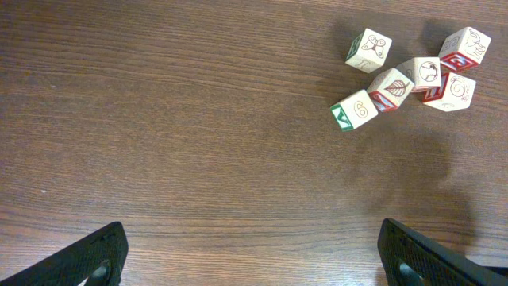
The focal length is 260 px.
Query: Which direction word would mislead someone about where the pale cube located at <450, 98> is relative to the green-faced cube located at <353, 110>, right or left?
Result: Left.
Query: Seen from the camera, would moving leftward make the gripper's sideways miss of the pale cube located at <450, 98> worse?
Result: Yes.
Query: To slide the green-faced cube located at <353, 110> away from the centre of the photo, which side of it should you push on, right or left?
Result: Left.
